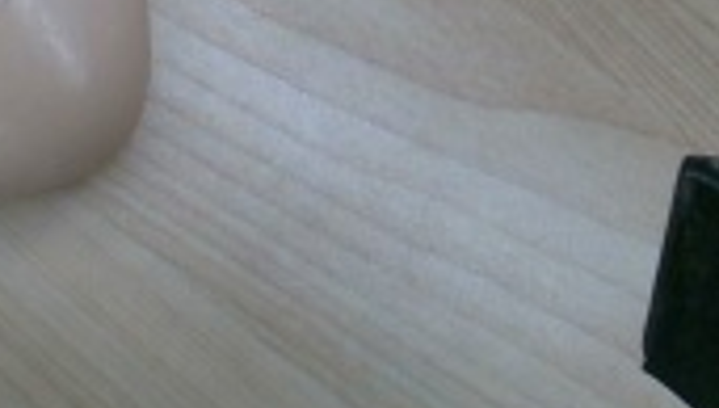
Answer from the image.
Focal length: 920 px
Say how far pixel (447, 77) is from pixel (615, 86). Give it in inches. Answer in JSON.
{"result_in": 1.3}
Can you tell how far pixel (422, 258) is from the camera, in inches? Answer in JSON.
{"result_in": 7.3}
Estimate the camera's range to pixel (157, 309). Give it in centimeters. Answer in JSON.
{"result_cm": 17.2}
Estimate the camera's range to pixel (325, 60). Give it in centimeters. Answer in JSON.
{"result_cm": 18.3}
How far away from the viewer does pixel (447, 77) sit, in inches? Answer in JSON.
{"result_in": 7.4}
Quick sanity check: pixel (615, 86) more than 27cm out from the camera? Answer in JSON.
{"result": false}
